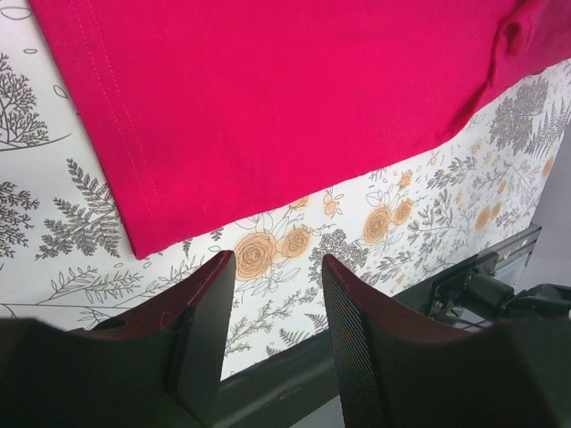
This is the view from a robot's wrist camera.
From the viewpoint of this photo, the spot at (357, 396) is 0.078 m away.
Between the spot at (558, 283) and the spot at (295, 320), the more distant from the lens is the spot at (558, 283).
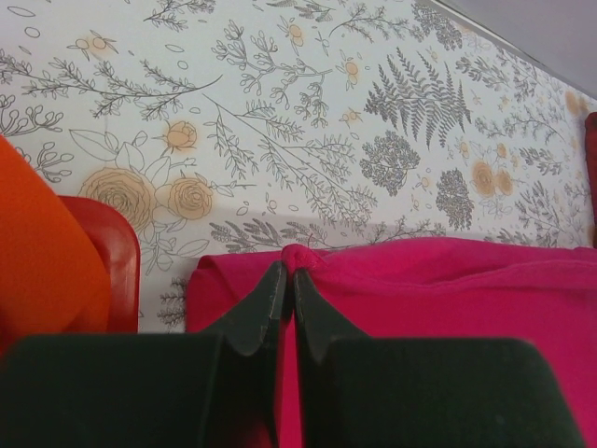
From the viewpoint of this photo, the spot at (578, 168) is 0.520 m away.
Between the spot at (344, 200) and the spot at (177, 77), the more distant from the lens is the spot at (344, 200).
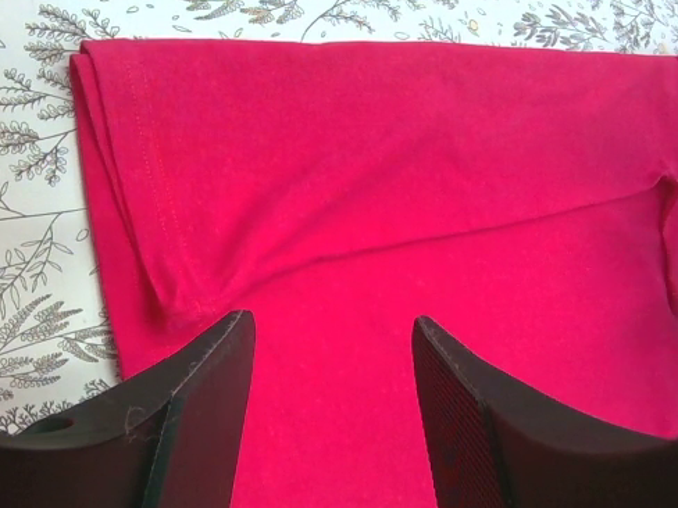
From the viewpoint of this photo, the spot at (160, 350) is 0.245 m away.
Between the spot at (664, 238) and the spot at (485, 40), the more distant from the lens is the spot at (664, 238).
